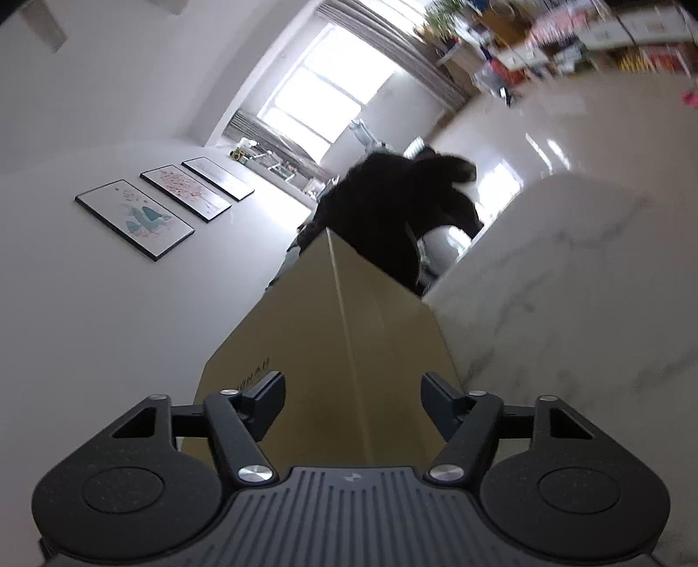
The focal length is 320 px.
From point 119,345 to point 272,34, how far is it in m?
3.42

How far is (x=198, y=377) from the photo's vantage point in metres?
1.19

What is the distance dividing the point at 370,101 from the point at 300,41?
4.435 ft

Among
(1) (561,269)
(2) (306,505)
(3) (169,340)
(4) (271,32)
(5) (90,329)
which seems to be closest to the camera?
(2) (306,505)

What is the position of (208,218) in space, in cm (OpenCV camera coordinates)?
(-101.8, -58.9, 211.0)

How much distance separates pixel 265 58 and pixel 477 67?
240.9 cm

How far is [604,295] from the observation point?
168mm

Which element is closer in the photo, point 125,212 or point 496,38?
point 125,212

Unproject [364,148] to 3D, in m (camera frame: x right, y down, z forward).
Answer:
(0.155, -2.031, 4.014)

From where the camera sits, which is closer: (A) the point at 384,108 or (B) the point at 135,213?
(B) the point at 135,213

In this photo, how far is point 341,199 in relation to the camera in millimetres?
881

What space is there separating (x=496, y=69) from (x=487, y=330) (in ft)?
11.18

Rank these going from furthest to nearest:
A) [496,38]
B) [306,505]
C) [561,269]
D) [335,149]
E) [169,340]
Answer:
[335,149] → [496,38] → [169,340] → [561,269] → [306,505]

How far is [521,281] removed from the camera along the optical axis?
0.26 meters

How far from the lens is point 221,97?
290.7 centimetres

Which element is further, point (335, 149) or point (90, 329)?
point (335, 149)

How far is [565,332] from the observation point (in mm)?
188

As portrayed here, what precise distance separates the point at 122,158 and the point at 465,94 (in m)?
4.02

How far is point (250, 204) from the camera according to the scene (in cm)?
278.6

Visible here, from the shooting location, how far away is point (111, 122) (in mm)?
1753

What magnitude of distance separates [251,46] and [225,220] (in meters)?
2.20

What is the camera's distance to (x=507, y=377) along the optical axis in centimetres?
21.6

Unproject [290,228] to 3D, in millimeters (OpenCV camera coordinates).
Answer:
(-571, -677, 2950)
